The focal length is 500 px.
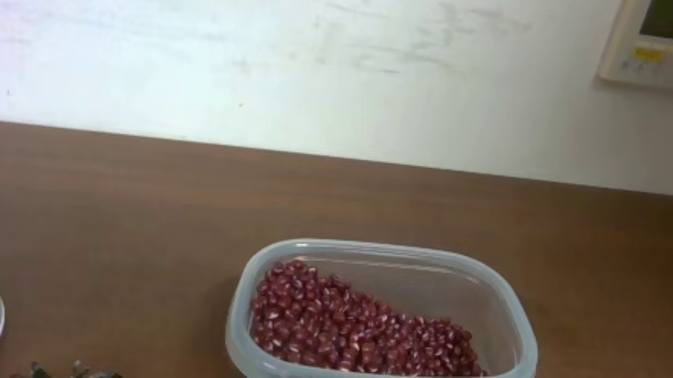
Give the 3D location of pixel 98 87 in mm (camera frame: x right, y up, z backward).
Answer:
(-273, 116, -598)

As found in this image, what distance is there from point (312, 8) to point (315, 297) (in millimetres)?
383

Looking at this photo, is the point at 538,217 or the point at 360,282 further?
the point at 538,217

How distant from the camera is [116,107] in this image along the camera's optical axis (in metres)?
0.608

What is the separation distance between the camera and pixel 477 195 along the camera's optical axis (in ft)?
1.916

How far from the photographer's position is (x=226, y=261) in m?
0.412

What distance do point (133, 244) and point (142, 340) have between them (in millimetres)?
114

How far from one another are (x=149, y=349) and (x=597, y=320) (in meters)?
0.346

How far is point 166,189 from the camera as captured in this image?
20.02 inches

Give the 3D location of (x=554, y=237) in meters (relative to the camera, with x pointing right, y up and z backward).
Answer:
(0.237, -0.052, -0.516)

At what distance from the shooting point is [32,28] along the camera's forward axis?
571mm

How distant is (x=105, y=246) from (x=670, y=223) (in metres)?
0.626

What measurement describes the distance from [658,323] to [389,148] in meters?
0.356

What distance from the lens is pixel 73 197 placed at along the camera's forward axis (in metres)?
0.477

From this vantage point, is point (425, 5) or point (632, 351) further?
point (425, 5)

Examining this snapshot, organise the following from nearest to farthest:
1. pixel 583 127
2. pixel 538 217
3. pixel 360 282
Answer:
pixel 360 282 → pixel 538 217 → pixel 583 127

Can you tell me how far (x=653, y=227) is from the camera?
566 mm

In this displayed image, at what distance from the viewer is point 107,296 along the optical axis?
14.18 inches

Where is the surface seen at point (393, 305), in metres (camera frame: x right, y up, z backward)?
(0.039, -0.078, -0.325)

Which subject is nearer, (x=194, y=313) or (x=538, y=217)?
(x=194, y=313)

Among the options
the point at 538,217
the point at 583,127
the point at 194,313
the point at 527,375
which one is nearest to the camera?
the point at 527,375

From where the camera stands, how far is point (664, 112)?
0.613 metres

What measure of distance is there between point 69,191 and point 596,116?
0.607 m
